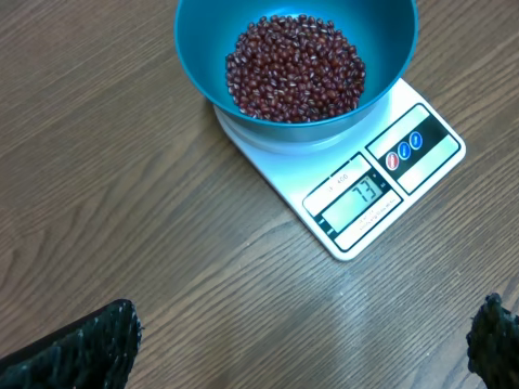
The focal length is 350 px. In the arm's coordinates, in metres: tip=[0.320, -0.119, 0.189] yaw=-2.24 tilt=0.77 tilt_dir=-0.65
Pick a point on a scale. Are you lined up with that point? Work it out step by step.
Scale: at (380, 190)
Where the gripper would land if lowered vertically: (314, 314)
Error right in the image ≈ 0.054 m
Error up in the image ≈ 0.099 m
Image right, in the arm's axes = (cos(yaw), sin(yaw)) = (cos(-2.24), sin(-2.24)) = (-0.620, -0.784)
Image up, in the arm's axes = (-sin(yaw), cos(yaw)) = (0.784, -0.620)
Move = error right × image right + error up × image up = 0.054 × (-0.620, -0.784) + 0.099 × (0.784, -0.620) = (0.044, -0.104) m
New position = tip + move = (0.320, -0.119) + (0.044, -0.104) = (0.364, -0.223) m
Distance to move = √(0.044² + (-0.104)²) = 0.113 m
Lined up (within 0.02 m)? 0.113 ≥ 0.02, so no
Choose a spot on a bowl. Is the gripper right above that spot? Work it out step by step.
Bowl: at (390, 43)
Where the gripper would land if lowered vertically: (314, 314)
Error right in the image ≈ 0.058 m
Error up in the image ≈ 0.199 m
Image right, in the arm's axes = (cos(yaw), sin(yaw)) = (cos(-2.24), sin(-2.24)) = (-0.620, -0.784)
Image up, in the arm's axes = (-sin(yaw), cos(yaw)) = (0.784, -0.620)
Move = error right × image right + error up × image up = 0.058 × (-0.620, -0.784) + 0.199 × (0.784, -0.620) = (0.120, -0.169) m
New position = tip + move = (0.320, -0.119) + (0.120, -0.169) = (0.440, -0.288) m
Distance to move = √(0.120² + (-0.169)²) = 0.207 m
Lined up (within 0.02 m)? 0.207 ≥ 0.02, so no
